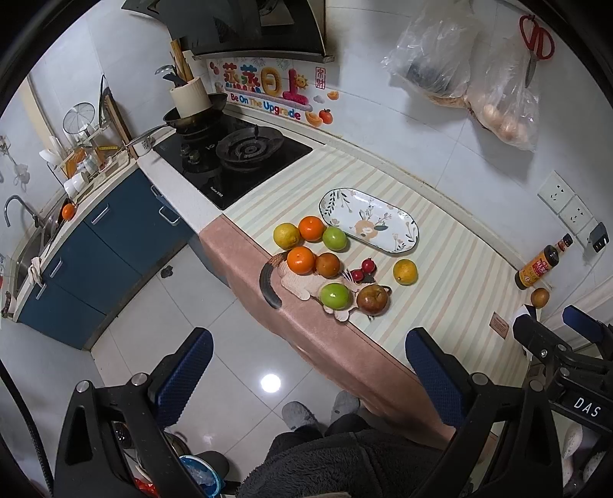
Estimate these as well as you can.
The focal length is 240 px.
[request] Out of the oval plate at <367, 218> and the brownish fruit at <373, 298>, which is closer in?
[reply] I'd say the brownish fruit.
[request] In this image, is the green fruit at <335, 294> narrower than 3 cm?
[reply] no
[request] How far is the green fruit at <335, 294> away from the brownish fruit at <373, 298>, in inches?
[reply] ~3.1 in
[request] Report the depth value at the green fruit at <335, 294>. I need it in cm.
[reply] I'd estimate 47.3 cm.
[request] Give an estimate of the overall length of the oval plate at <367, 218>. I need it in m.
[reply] That's around 0.279 m.
